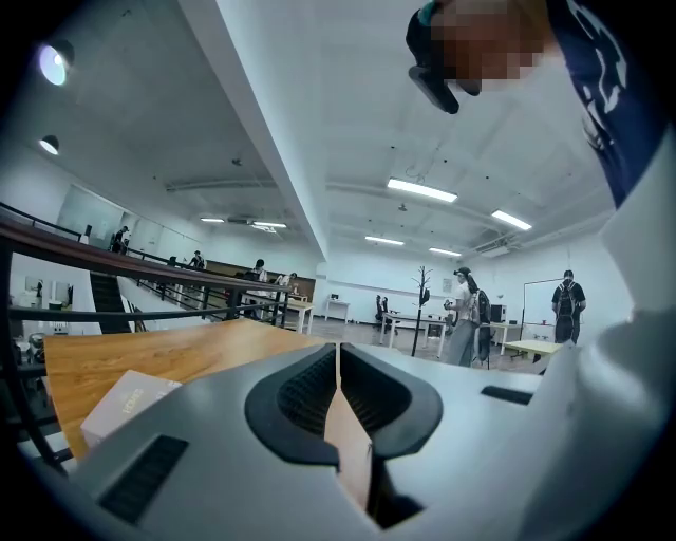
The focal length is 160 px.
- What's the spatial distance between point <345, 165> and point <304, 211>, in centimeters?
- About 159.4 cm apart.
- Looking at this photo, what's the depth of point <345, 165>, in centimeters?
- It's about 299.5 cm away.
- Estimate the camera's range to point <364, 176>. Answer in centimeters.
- About 325.8 cm.
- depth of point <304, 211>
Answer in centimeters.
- Looks like 233.2 cm.
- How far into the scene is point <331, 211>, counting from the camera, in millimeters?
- Roughly 4773 mm from the viewpoint.
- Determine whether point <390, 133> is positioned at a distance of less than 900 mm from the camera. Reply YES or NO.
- NO
